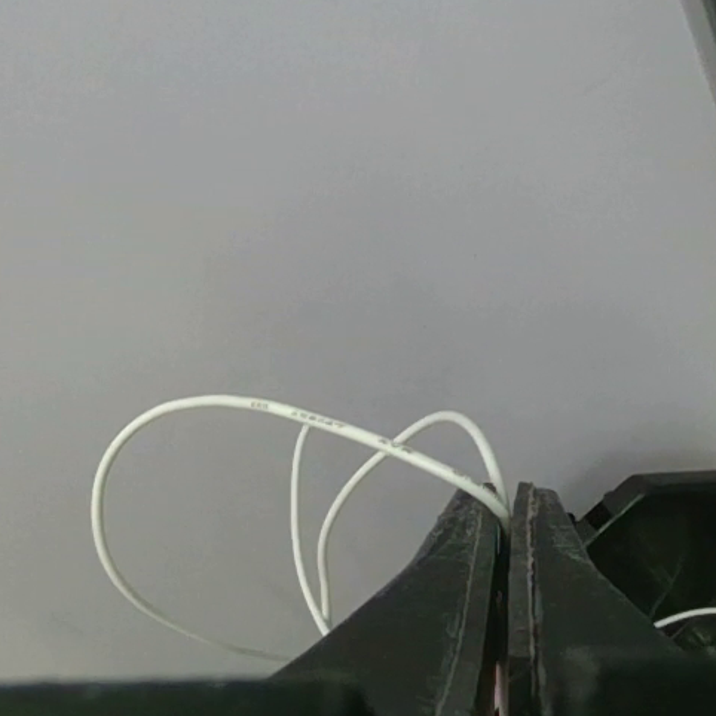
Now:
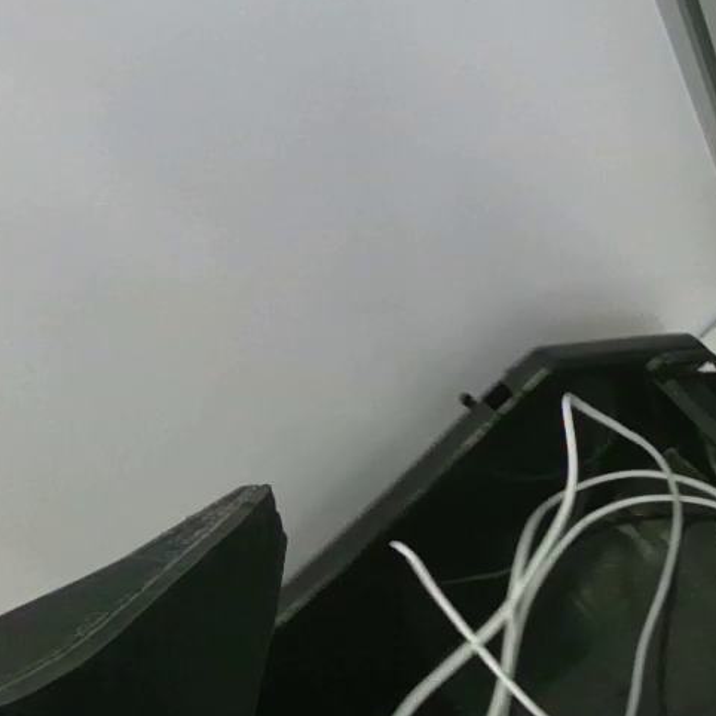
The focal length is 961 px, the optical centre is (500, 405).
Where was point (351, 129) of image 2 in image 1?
[491, 284]
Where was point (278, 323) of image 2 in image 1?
[413, 443]
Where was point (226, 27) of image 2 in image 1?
[407, 203]
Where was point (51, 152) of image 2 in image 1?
[262, 295]
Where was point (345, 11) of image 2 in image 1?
[497, 192]
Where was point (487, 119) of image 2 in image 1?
[600, 279]
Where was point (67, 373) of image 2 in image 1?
[242, 477]
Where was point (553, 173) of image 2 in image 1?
[650, 324]
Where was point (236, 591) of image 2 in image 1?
on the gripper
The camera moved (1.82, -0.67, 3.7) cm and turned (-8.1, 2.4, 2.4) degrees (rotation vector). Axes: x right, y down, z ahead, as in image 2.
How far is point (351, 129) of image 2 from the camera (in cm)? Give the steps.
Same point in image 1: (491, 284)
Lens distortion: small
Corrected for the turn = (491, 284) rotated by (8.1, -2.4, -2.4) degrees = (442, 144)
Disparity in x = 442 − 351 = 91 px
Pixels from centre = 442 − 500 = -58 px
Depth = (focal length × move right − pixels from centre × move ahead) ÷ disparity = (961 × 1.82 − (-58) × 3.7) ÷ 91 = (1749.02 − (-214.6)) ÷ 91 = 1963.62 ÷ 91 = 21.6 cm
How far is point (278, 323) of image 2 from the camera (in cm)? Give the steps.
Same point in image 1: (413, 443)
Lens distortion: small
Corrected for the turn = (413, 443) rotated by (8.1, -2.4, -2.4) degrees = (371, 311)
Disparity in x = 371 − 278 = 93 px
Pixels from centre = 371 − 500 = -129 px
Depth = (focal length × move right − pixels from centre × move ahead) ÷ disparity = (961 × 1.82 − (-129) × 3.7) ÷ 93 = (1749.02 − (-477.3)) ÷ 93 = 2226.32 ÷ 93 = 23.9 cm
